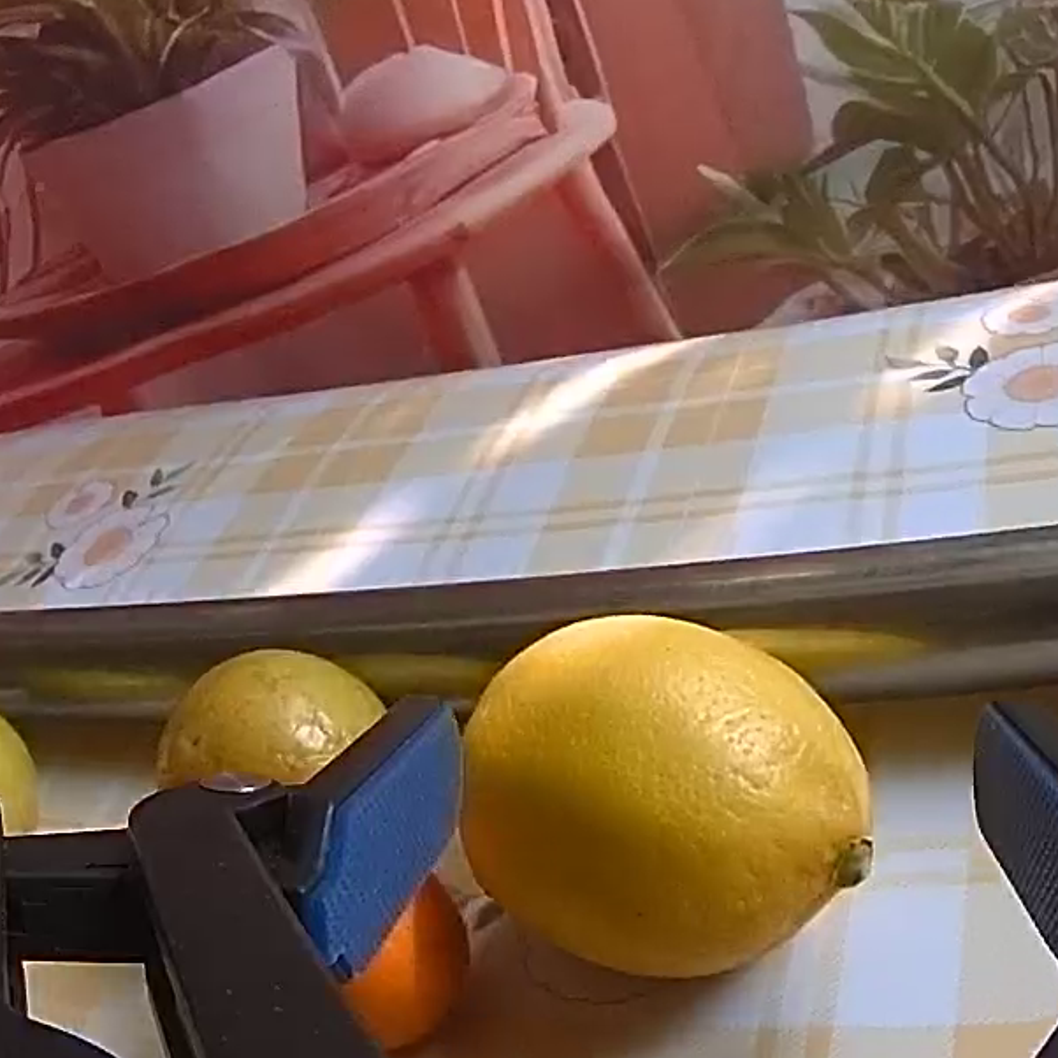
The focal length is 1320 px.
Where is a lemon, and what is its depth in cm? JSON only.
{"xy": [663, 789], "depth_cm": 17.3}
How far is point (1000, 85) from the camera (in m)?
0.758
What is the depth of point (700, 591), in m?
0.230
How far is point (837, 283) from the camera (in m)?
0.783
